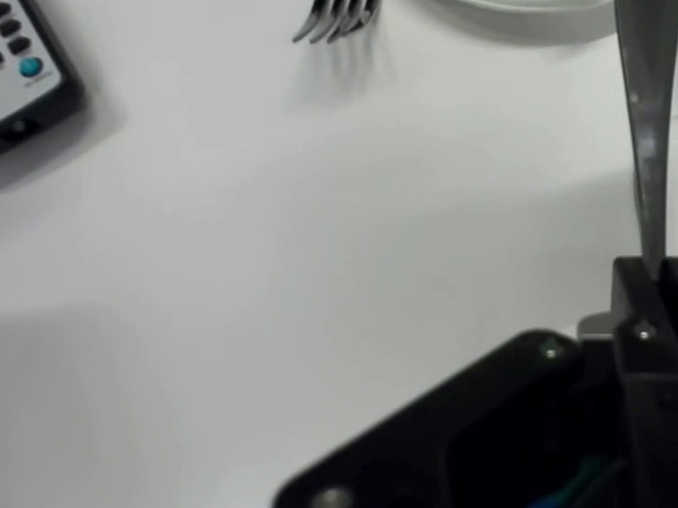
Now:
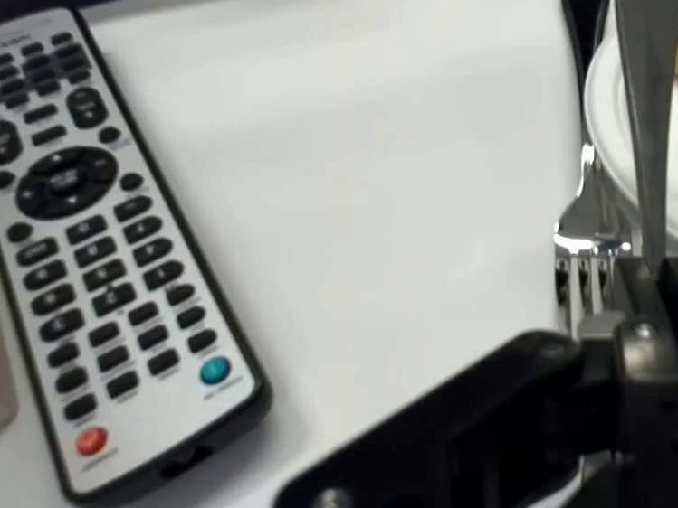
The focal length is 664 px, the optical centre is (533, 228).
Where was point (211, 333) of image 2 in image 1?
[26, 40]
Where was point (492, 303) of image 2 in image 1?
[264, 24]
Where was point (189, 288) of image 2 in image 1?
[6, 5]
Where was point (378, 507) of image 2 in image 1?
on the gripper
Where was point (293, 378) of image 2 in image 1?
[107, 80]
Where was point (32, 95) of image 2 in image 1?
out of view
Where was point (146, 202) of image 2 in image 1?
out of view
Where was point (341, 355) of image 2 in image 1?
[143, 63]
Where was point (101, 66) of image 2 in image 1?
out of view
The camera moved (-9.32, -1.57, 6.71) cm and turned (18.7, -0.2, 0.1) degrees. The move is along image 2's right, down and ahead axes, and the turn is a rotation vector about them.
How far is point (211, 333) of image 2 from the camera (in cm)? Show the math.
Match in image 1: (26, 40)
Lens distortion: small
With the camera's turn undone = (26, 40) rotated by (-18.7, 0.2, -0.1) degrees = (48, 263)
Disparity in x = 48 - 211 = -163 px
Pixels from centre = 48 - 533 = -485 px
Depth = (focal length · move right - pixels from centre · move ahead) / disparity = (664 · (-9.32) - (-485) · 6.71) / (-163) = (-6188.48 - (-3254.35)) / (-163) = -2934.13 / (-163) = 18.0 cm
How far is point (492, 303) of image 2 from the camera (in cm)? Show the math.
Match in image 1: (264, 24)
Lens distortion: small
With the camera's turn undone = (264, 24) rotated by (-18.7, 0.2, -0.1) degrees = (278, 247)
Disparity in x = 278 - 492 = -214 px
Pixels from centre = 278 - 533 = -255 px
Depth = (focal length · move right - pixels from centre · move ahead) / disparity = (664 · (-9.32) - (-255) · 6.71) / (-214) = (-6188.48 - (-1711.05)) / (-214) = -4477.43 / (-214) = 20.9 cm
